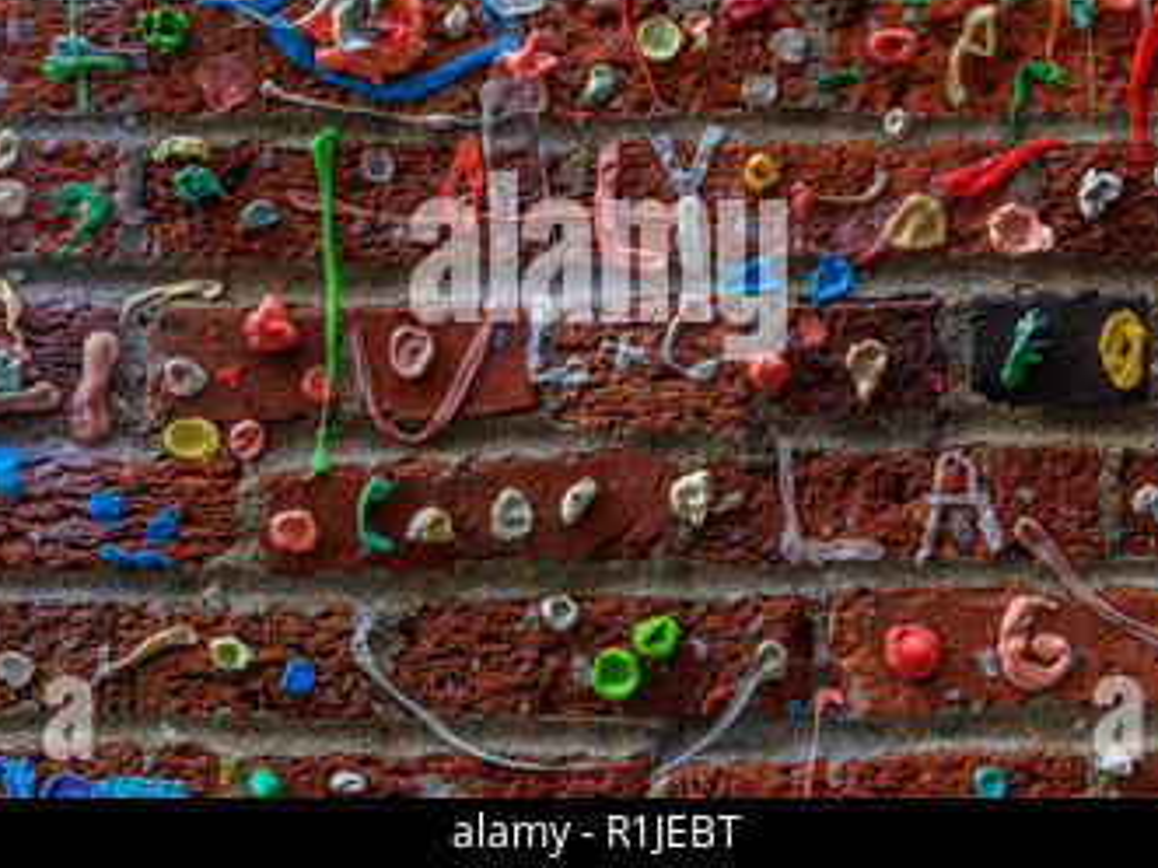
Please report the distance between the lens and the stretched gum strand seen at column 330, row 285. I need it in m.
Estimated at 0.951 m.
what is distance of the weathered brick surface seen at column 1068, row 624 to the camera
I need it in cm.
It's roughly 94.3 cm from the lens.
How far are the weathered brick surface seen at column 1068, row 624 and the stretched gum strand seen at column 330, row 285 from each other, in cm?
Estimated: 38.7 cm.
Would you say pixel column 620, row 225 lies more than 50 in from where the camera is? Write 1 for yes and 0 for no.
0
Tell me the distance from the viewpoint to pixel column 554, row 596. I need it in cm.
Looks like 94.9 cm.
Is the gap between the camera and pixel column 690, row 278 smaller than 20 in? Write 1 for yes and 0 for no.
0
